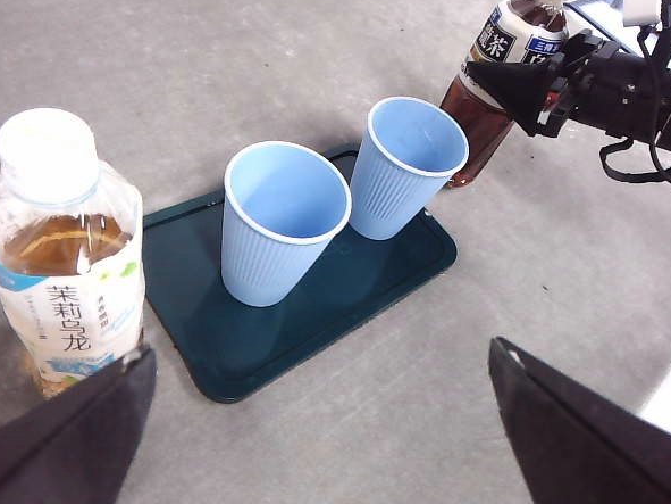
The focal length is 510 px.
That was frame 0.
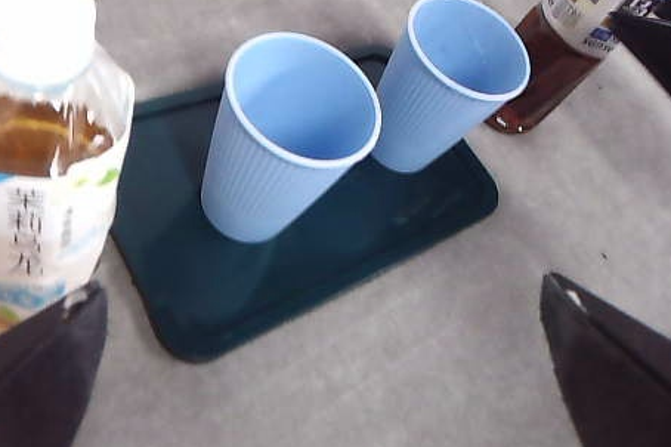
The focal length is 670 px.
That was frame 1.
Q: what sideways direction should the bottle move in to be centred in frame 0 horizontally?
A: right
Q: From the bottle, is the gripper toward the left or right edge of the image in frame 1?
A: right
